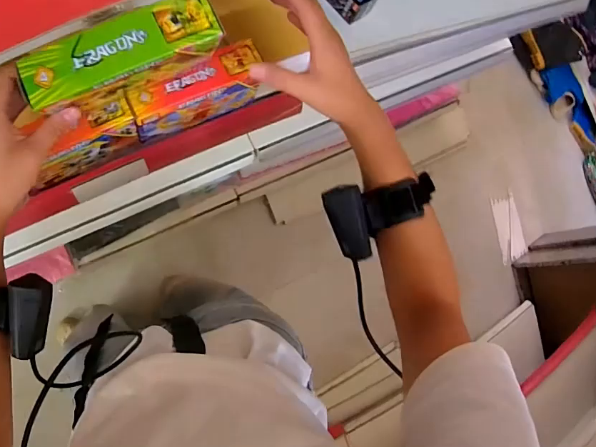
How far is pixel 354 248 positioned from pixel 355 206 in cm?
4.0

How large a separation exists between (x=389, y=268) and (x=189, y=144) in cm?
27.9

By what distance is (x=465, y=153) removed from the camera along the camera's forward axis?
63.90 inches

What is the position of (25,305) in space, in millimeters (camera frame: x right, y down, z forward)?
(-203, 67, 284)

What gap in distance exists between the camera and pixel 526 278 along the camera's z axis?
172.3 cm

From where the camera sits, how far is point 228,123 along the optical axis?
52.7cm

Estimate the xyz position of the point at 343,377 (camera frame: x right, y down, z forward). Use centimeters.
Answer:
(16.9, 50.3, 139.3)

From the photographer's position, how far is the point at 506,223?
5.944 feet

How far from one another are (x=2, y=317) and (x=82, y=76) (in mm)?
204

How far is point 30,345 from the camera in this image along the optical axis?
11.57 inches

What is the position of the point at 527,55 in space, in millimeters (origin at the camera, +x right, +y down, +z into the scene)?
(1266, -813, 1968)

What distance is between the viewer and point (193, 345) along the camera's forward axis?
0.437 meters

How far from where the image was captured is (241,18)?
51.6cm

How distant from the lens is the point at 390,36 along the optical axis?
81.4 cm

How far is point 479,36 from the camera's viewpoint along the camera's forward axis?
2.341ft

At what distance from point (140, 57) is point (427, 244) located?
28.0 centimetres

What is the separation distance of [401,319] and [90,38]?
35.0 centimetres
